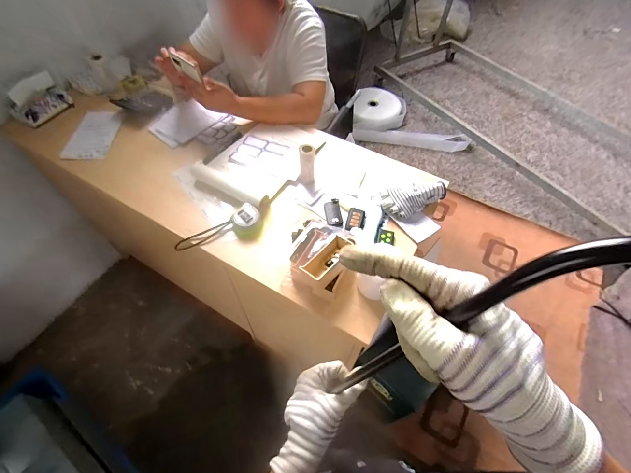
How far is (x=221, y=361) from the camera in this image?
4.268ft

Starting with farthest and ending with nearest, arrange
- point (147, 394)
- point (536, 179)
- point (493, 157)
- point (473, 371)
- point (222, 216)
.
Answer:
point (493, 157)
point (536, 179)
point (147, 394)
point (222, 216)
point (473, 371)

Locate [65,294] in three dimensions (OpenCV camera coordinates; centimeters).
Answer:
(-97.8, 22.6, 127.4)

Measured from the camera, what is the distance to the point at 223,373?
128.5cm

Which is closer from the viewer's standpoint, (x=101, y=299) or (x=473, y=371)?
(x=473, y=371)

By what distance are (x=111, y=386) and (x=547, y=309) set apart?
69.00 inches

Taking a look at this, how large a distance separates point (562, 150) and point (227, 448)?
7.983 ft

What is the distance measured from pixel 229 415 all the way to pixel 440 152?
6.003ft

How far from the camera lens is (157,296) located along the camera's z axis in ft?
4.588

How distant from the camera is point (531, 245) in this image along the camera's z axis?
158.3cm

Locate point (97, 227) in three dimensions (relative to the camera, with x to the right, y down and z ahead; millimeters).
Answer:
(-871, -36, 1300)

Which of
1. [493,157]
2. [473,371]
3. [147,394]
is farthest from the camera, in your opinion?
[493,157]

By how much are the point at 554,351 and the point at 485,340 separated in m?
1.510

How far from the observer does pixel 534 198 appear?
1.789 metres

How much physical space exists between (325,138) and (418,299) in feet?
2.634

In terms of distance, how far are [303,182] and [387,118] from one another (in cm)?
156.6

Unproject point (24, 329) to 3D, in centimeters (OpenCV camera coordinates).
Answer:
(-109.4, 35.1, 122.4)

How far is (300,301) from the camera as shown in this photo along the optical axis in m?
0.661

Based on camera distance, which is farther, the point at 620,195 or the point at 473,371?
the point at 620,195

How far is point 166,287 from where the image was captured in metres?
1.410

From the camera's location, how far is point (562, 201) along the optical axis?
64.90 inches

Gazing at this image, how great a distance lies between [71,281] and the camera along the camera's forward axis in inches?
50.01
